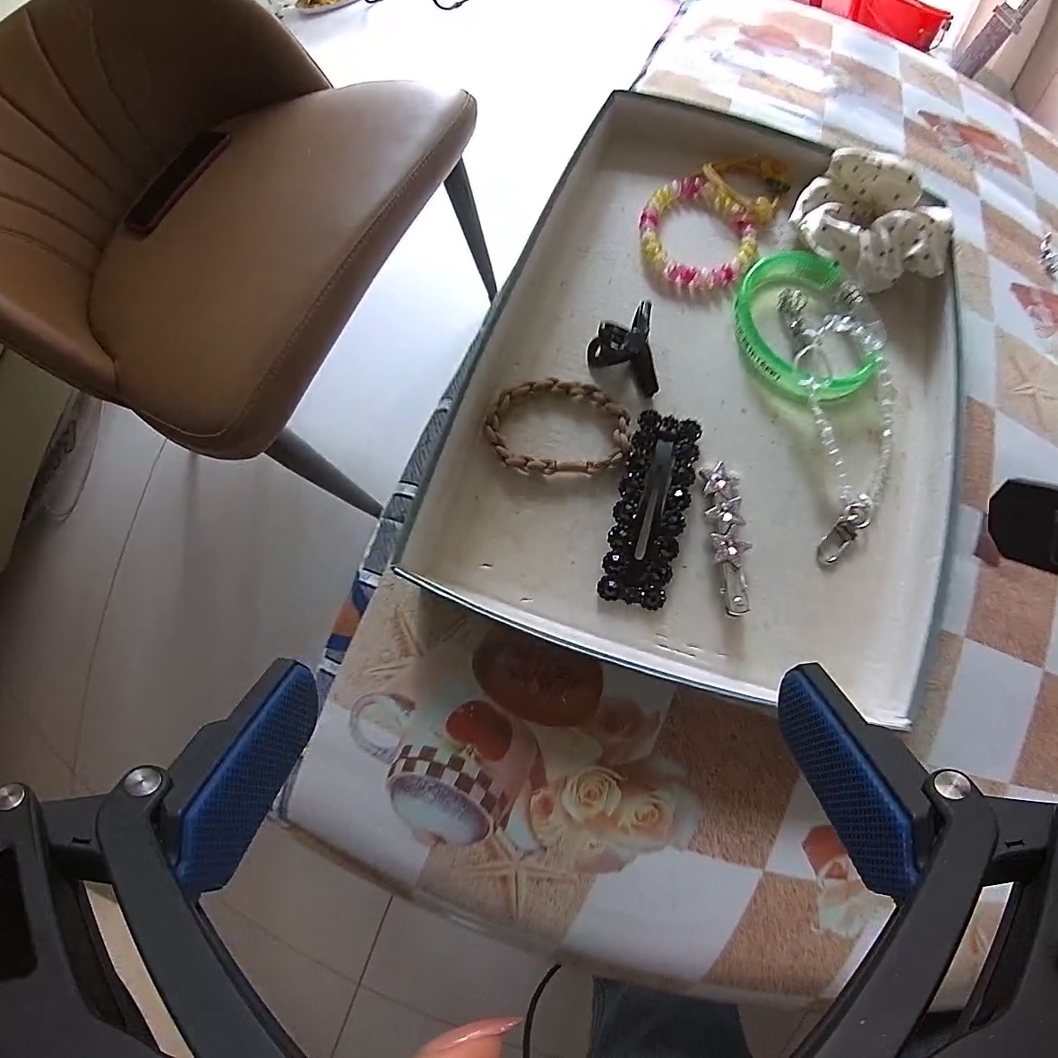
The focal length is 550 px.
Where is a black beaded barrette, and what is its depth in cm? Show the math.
Position in the image: (655, 497)
Endpoints: (628, 602), (673, 417)
Size in the image = √((673 − 628)² + (602 − 417)²) = 190 px
True size ≈ 7.9 cm
Distance = focal length × true size ÷ size in the image = 550 × 7.9 ÷ 190 = 22.9 cm
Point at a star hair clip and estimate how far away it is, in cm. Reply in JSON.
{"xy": [719, 485], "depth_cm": 22.1}
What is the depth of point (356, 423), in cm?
88.3
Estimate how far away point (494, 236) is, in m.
0.96
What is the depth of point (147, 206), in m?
0.48
